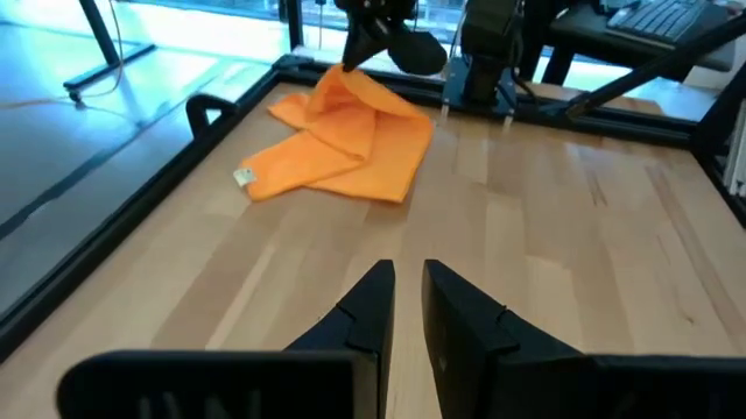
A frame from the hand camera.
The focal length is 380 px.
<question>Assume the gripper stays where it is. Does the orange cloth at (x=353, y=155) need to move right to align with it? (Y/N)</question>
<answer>Y</answer>
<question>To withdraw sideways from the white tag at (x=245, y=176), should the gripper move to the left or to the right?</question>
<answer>right</answer>
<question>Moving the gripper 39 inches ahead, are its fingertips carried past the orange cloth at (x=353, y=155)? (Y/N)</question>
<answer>Y</answer>
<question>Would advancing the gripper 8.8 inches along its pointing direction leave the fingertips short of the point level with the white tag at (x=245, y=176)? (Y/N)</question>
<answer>Y</answer>
